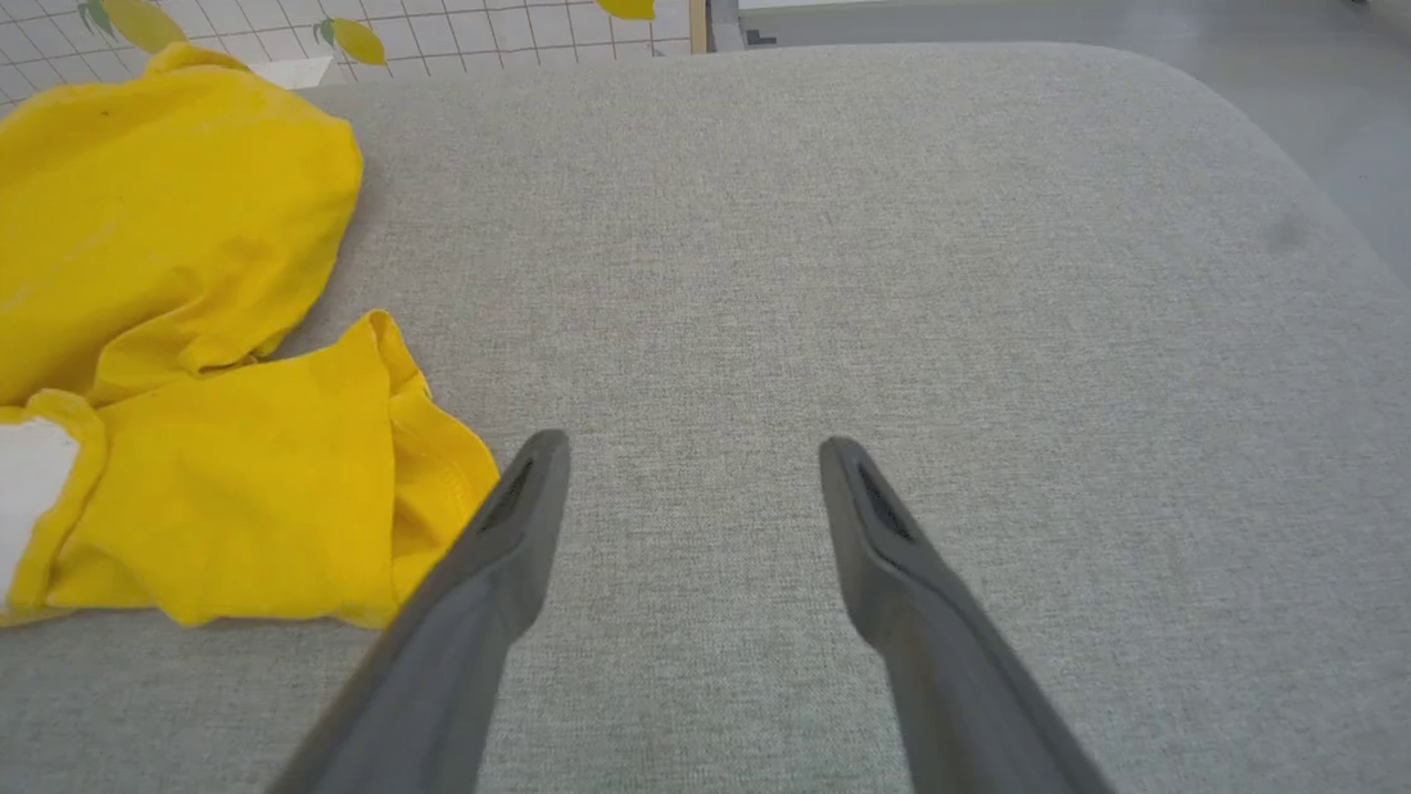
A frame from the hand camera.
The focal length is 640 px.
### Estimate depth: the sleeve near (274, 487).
16.6 centimeters

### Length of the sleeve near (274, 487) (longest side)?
11.7 centimeters

